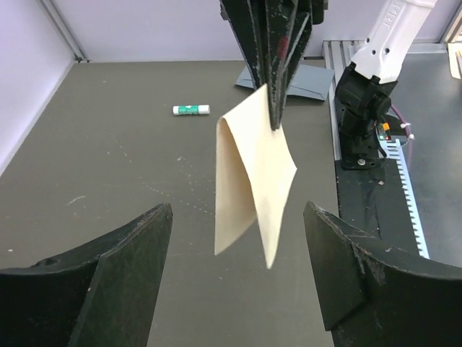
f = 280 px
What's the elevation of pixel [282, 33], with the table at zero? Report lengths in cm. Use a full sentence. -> Pixel [282, 33] is 36.6 cm above the table.
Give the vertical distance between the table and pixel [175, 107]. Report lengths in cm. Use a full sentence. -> Measured up from the table, pixel [175, 107] is at 1.6 cm.
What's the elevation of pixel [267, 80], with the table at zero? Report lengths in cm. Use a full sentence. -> Measured up from the table, pixel [267, 80] is at 34.0 cm.
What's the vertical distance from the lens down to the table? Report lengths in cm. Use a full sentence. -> The lens's height over the table is 46.1 cm.
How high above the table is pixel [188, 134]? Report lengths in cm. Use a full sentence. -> Pixel [188, 134] is 0.0 cm above the table.
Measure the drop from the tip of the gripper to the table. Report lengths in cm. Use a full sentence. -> The fingertips are 32.6 cm off the table.
